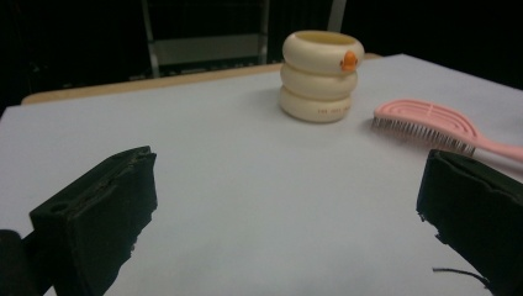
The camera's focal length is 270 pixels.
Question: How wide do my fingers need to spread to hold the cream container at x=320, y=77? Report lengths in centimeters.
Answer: around 9.7 cm

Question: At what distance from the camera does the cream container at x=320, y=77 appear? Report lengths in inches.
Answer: around 12.6 in

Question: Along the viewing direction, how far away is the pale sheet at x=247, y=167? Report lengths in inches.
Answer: around 10.8 in

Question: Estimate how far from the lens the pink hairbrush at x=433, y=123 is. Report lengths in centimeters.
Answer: around 30.4 cm

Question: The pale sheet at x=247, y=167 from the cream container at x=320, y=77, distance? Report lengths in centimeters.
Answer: around 14.2 cm

